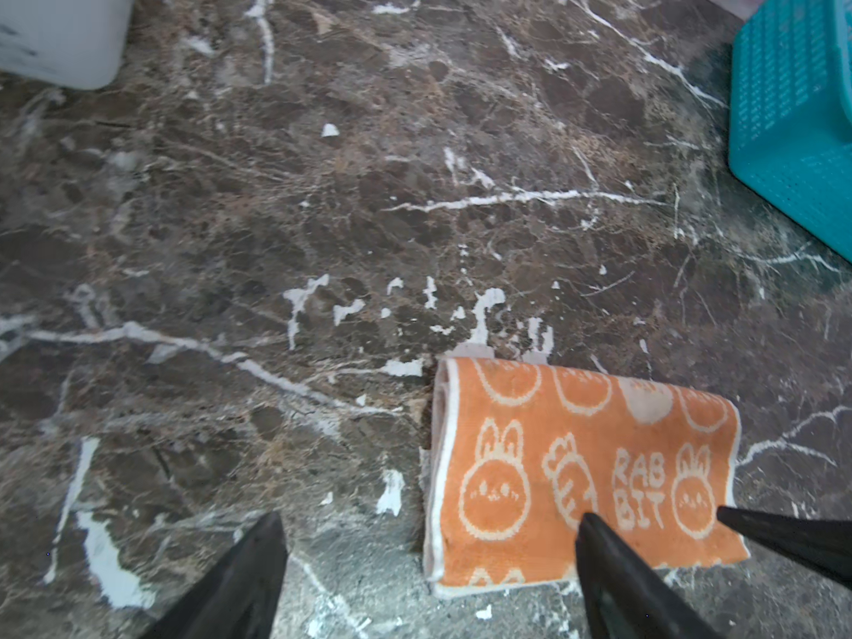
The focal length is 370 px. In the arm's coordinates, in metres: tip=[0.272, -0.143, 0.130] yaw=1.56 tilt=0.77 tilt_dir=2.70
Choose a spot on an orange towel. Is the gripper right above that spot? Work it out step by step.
Orange towel: at (555, 444)
Going straight down, the gripper lands at: (340, 469)
Error right in the image ≈ 0.138 m
Error up in the image ≈ 0.008 m
Image right, in the arm's axes = (cos(yaw), sin(yaw)) = (cos(1.56), sin(1.56)) = (0.011, 1.000)
Image up, in the arm's axes = (-sin(yaw), cos(yaw)) = (-1.000, 0.011)
Move = error right × image right + error up × image up = 0.138 × (0.011, 1.000) + 0.008 × (-1.000, 0.011) = (-0.006, 0.138) m
Goal = tip + move = (0.272, -0.143) + (-0.006, 0.138) = (0.266, -0.005) m
Length of the move = √((-0.006)² + 0.138²) = 0.138 m
Lined up (within 0.02 m)? 0.138 ≥ 0.02, so no
